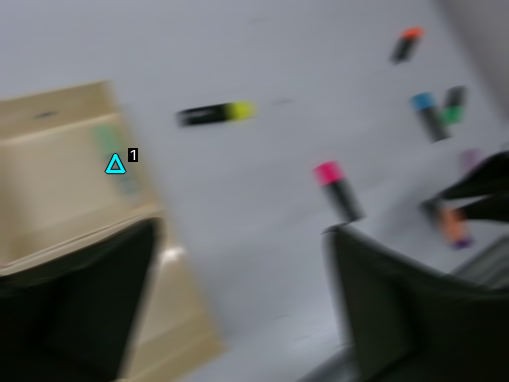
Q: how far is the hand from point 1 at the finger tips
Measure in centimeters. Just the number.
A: 30.5
